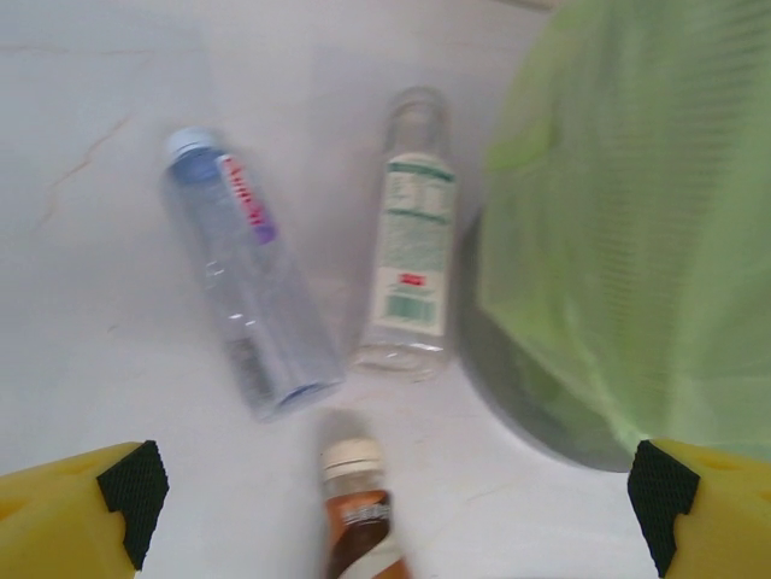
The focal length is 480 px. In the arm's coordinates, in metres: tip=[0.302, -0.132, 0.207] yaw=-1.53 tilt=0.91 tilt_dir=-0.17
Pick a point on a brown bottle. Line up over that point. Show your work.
Brown bottle: pixel (365, 551)
Spot straight below the gripper: (309, 493)
Gap right in the picture ≈ 0.024 m
Gap up in the picture ≈ -0.027 m
Picture right, in the arm's axes = (cos(yaw), sin(yaw)) = (cos(-1.53), sin(-1.53)) = (0.041, -0.999)
Picture up, in the arm's axes = (-sin(yaw), cos(yaw)) = (0.999, 0.041)
Move = gap right × picture right + gap up × picture up = 0.024 × (0.041, -0.999) + (-0.027) × (0.999, 0.041) = (-0.026, -0.025) m
New position = tip + move = (0.302, -0.132) + (-0.026, -0.025) = (0.276, -0.157) m
Length of the move = √((-0.026)² + (-0.025)²) = 0.036 m
Lined up before moving (within 0.02 m)? 0.036 ≥ 0.02, so no
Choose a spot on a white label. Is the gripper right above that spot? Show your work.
White label: pixel (416, 228)
Spot straight below the gripper: (309, 493)
Gap right in the picture ≈ 0.046 m
Gap up in the picture ≈ 0.135 m
Picture right, in the arm's axes = (cos(yaw), sin(yaw)) = (cos(-1.53), sin(-1.53)) = (0.041, -0.999)
Picture up, in the arm's axes = (-sin(yaw), cos(yaw)) = (0.999, 0.041)
Move = gap right × picture right + gap up × picture up = 0.046 × (0.041, -0.999) + 0.135 × (0.999, 0.041) = (0.137, -0.040) m
New position = tip + move = (0.302, -0.132) + (0.137, -0.040) = (0.439, -0.172) m
Length of the move = √(0.137² + (-0.040)²) = 0.143 m
Lined up (within 0.02 m)? 0.143 ≥ 0.02, so no
